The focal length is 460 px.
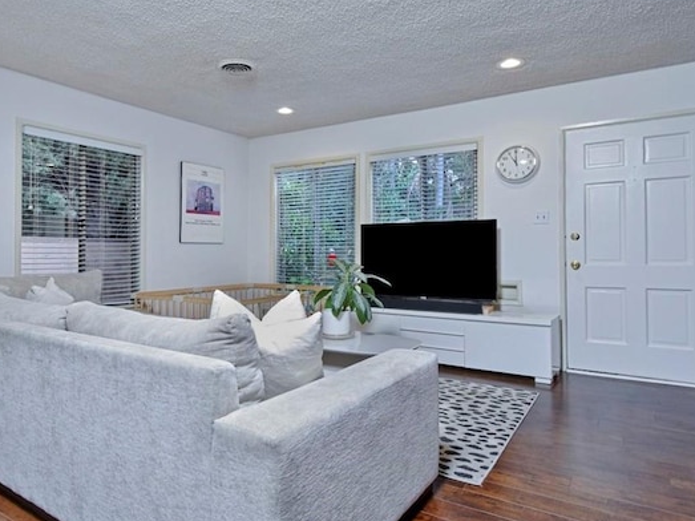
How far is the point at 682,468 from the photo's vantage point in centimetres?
217

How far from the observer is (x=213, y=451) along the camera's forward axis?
1.18 m

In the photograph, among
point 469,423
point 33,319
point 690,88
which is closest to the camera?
point 33,319

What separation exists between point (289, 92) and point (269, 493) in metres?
3.54

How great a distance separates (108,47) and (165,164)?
1716 millimetres

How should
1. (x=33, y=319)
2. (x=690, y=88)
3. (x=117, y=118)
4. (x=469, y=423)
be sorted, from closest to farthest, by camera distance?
1. (x=33, y=319)
2. (x=469, y=423)
3. (x=690, y=88)
4. (x=117, y=118)

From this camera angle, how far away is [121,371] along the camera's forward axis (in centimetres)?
138

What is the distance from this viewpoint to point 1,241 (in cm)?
346

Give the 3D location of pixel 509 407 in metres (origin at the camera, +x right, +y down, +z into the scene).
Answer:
(1.04, 0.95, 3.01)

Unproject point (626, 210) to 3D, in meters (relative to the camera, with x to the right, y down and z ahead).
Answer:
(2.21, -0.40, 3.70)

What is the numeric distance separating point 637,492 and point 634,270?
7.23 feet

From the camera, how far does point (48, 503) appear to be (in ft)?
5.32

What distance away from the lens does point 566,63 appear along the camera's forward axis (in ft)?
11.2

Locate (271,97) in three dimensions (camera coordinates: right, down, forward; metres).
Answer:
(-0.68, -1.45, 4.13)

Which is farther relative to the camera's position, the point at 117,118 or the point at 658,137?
the point at 117,118

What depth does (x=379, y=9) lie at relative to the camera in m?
2.61

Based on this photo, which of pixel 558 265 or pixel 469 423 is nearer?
pixel 469 423

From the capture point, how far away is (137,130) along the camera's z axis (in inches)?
174

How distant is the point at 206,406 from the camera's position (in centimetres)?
120

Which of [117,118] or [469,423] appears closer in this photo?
[469,423]

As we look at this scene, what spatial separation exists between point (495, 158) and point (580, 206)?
2.73ft

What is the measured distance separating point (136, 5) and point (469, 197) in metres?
3.06

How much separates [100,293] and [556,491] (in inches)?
134
